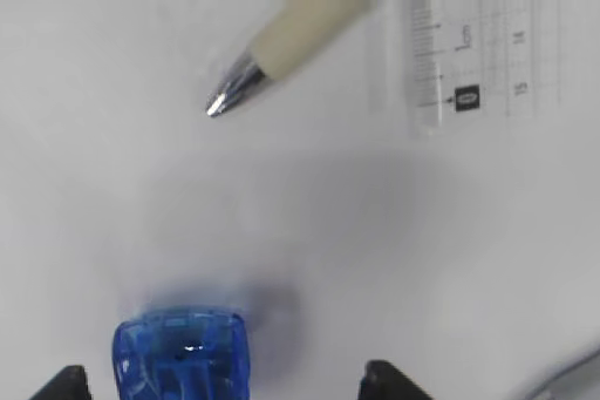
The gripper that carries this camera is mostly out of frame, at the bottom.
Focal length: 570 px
The grey pen seen at (570,395) — how far ahead of the fingertips along the approach axis? Round it. Tell me briefly. Something like 0.03 meters.
Which way is the grey pen seen at (570,395) from the fingertips, left or right, and how far? Round it. Reply in plain English. 0.10 meters to the right to line up with the grey pen seen at (570,395).
Does the blue translucent pencil sharpener seen at (182,368) lie on the left-hand or right-hand side of the gripper? Tell me briefly. Hmm, left.
